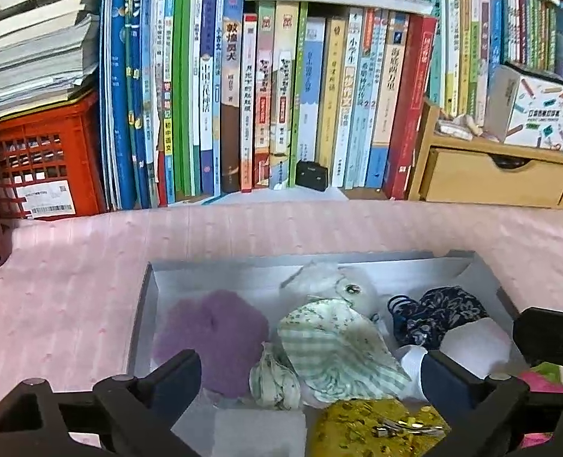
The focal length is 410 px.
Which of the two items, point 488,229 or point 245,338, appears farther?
point 488,229

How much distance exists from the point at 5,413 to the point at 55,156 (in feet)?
1.23

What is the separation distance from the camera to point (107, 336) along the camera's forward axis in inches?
11.62

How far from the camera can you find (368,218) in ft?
1.49

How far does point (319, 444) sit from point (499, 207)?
42.7 centimetres

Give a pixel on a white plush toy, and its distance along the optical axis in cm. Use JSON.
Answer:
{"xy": [336, 284], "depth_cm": 30.1}

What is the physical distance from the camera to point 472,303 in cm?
29.8

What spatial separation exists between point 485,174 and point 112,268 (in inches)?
17.33

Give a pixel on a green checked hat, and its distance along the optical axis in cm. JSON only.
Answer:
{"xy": [342, 345], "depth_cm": 21.8}

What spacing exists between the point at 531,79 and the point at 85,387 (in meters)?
0.57

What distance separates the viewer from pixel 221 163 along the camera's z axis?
0.47 meters

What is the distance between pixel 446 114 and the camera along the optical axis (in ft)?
1.62

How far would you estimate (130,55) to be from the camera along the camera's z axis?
35.7 cm

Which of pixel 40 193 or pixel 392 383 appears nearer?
pixel 392 383

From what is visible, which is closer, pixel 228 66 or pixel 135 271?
pixel 135 271

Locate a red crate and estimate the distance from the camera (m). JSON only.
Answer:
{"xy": [39, 168], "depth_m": 0.388}

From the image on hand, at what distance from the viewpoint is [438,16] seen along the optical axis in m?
0.41

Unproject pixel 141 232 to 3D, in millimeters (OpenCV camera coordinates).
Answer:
(-146, 2, 408)

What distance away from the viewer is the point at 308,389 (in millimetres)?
216

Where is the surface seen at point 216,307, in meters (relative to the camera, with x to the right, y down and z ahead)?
(-0.042, 0.050, 0.259)

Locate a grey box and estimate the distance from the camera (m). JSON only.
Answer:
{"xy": [317, 261], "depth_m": 0.342}

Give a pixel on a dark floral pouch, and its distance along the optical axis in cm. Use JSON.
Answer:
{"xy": [436, 314], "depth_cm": 29.2}
